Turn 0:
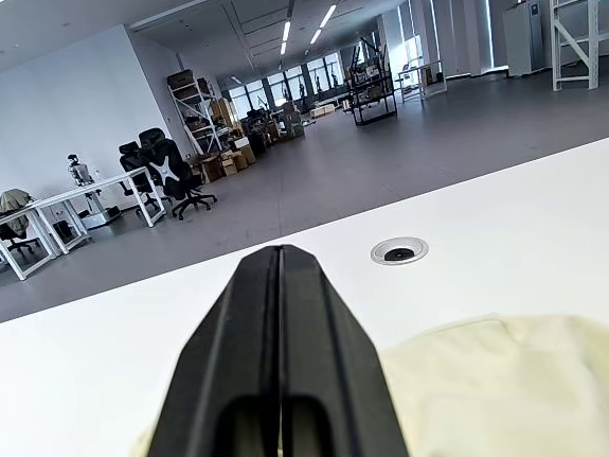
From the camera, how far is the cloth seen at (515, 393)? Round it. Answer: Roughly 19 centimeters from the viewpoint.
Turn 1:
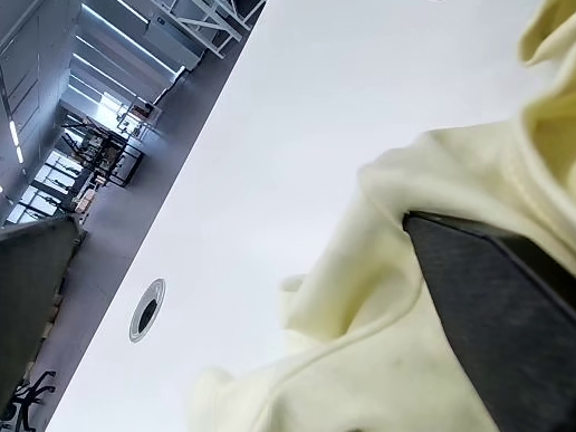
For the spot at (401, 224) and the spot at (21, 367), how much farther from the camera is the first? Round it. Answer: I'd say 3 centimeters.
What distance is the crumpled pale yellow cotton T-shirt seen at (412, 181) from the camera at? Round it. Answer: About 9 centimeters.
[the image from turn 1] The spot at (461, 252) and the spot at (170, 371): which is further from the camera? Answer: The spot at (170, 371) is farther.
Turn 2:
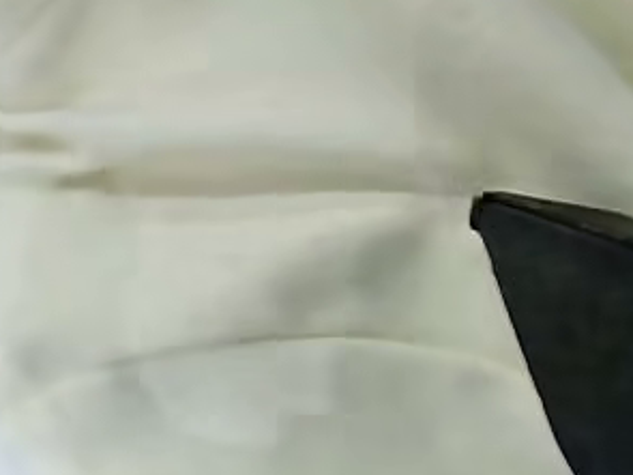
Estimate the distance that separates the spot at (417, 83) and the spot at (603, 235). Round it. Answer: I'd say 5 centimeters.
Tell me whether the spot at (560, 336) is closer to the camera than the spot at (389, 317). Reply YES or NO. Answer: YES
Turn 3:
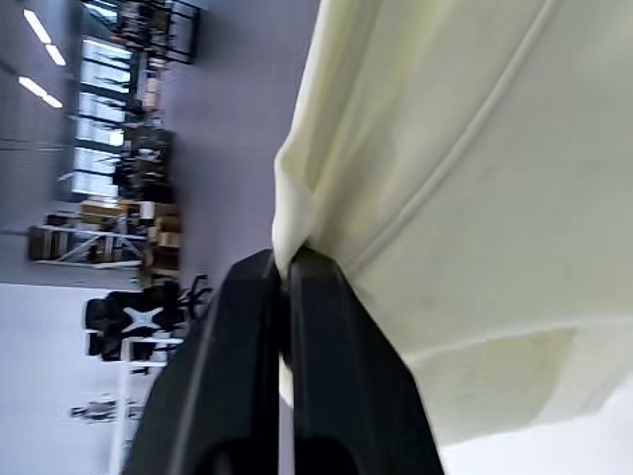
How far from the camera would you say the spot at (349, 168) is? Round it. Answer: The depth is 9 centimeters.
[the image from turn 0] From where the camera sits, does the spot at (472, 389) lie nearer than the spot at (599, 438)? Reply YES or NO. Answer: NO
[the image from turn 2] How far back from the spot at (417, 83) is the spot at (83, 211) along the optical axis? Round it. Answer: Roughly 2 centimeters farther from the camera.
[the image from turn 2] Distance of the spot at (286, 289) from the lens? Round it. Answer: It's about 12 centimeters away.
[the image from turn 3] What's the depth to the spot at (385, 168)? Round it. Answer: The depth is 10 centimeters.
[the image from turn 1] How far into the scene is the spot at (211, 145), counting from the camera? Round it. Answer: About 47 centimeters from the camera.
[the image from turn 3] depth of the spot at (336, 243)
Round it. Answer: 9 centimeters.
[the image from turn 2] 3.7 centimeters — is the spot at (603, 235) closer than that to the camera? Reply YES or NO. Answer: NO
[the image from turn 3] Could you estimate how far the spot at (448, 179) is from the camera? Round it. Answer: The camera is 10 centimeters from the spot at (448, 179).
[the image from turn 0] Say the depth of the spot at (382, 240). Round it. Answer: 42 centimeters, roughly.
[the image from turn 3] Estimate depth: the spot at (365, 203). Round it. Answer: Its depth is about 9 centimeters.
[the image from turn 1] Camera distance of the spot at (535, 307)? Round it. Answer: The depth is 5 centimeters.
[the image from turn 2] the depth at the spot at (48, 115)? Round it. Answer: Roughly 13 centimeters from the viewpoint.
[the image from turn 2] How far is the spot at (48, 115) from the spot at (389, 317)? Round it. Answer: That's roughly 8 centimeters.
